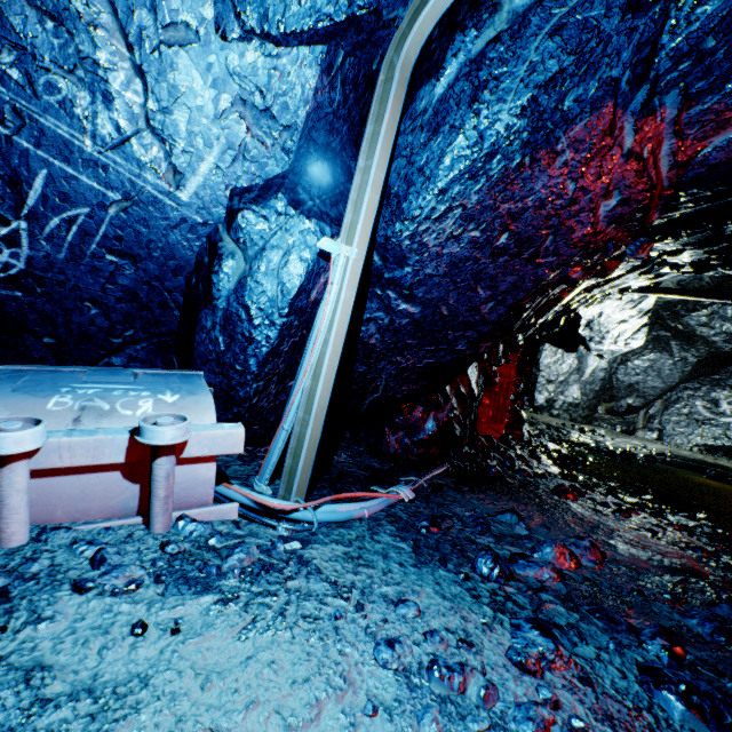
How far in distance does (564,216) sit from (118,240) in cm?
344

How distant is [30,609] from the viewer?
148 centimetres

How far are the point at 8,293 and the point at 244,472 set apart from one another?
233cm

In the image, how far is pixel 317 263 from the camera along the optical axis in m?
3.08

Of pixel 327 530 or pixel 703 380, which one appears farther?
pixel 703 380

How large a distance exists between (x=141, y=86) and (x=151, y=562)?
114 inches

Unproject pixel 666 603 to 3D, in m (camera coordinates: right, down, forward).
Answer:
(1.98, 1.56, 2.41)

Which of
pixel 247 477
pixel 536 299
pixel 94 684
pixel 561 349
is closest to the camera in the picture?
pixel 94 684

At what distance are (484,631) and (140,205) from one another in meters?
3.53

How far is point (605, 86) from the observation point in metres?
2.15

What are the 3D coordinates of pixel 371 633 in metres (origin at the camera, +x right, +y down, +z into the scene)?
(0.02, 1.21, 1.66)

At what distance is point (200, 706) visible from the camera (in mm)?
1214

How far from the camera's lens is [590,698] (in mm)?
1536

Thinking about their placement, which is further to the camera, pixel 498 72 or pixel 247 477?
pixel 247 477

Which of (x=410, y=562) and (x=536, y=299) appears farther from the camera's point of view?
(x=536, y=299)

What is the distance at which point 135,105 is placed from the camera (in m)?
2.43

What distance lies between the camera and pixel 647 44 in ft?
6.68

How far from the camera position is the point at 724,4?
1.87 metres

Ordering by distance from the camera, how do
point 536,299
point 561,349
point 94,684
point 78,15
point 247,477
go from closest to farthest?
1. point 94,684
2. point 78,15
3. point 247,477
4. point 536,299
5. point 561,349

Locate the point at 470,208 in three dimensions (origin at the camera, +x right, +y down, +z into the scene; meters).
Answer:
(0.76, -1.15, 2.67)

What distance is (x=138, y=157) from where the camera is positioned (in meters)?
2.58

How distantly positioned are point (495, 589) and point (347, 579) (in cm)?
91

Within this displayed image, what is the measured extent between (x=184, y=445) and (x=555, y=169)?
3022mm
